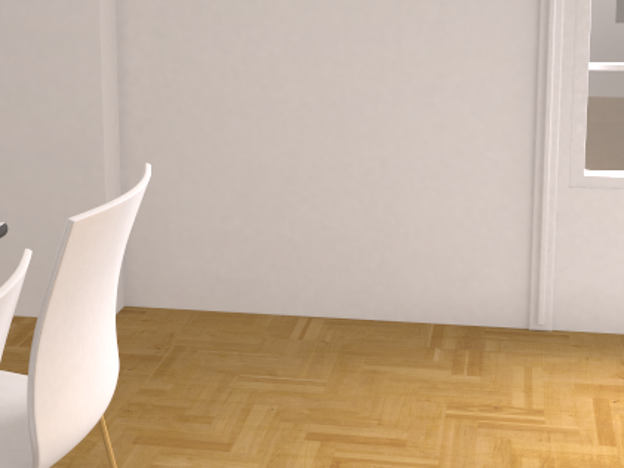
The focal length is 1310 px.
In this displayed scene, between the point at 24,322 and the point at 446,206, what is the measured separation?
1511 millimetres

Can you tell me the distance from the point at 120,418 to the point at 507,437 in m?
1.07

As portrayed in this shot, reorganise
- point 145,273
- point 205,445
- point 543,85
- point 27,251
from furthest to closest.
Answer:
point 145,273
point 543,85
point 205,445
point 27,251

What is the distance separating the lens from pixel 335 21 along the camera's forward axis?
4368 mm

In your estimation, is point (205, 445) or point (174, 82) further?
point (174, 82)

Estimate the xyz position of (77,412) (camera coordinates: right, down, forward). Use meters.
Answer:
(-0.42, 0.32, 2.36)

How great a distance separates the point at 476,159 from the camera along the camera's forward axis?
4413 mm

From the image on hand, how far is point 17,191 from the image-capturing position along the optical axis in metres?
4.50

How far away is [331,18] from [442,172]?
2.09ft

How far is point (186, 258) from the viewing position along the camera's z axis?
4.66 metres

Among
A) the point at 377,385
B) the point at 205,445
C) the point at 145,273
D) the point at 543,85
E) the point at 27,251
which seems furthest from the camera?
the point at 145,273

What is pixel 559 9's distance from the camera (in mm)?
4235

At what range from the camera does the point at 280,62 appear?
14.5 feet

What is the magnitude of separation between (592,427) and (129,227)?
1.77 metres

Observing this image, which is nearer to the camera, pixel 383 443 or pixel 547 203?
pixel 383 443

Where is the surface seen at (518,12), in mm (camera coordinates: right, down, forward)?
(662, -717, 4277)

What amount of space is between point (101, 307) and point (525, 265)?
2.32 m

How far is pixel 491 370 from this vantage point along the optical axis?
4131 millimetres

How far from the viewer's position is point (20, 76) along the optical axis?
173 inches

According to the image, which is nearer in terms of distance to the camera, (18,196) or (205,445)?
(205,445)

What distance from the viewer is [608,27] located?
4294 mm

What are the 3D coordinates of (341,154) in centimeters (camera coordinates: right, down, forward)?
(10, -27, 448)

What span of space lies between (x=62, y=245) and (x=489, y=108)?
8.15ft
